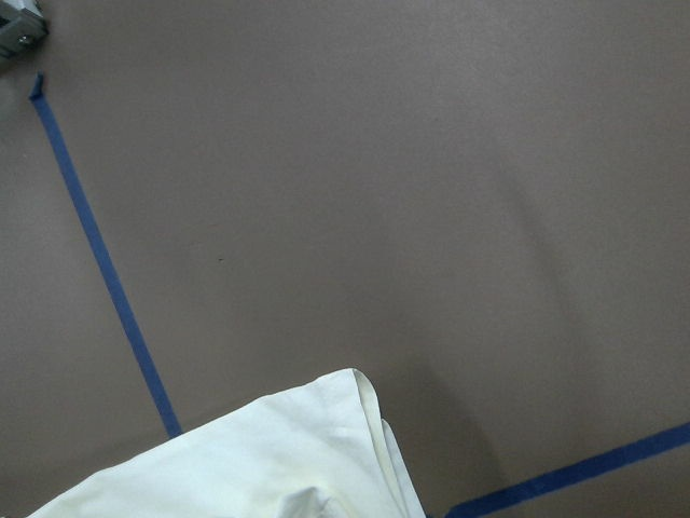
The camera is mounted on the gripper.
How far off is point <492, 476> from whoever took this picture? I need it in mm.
270
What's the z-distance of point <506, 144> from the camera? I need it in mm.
272
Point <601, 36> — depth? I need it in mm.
262
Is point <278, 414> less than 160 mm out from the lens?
No.
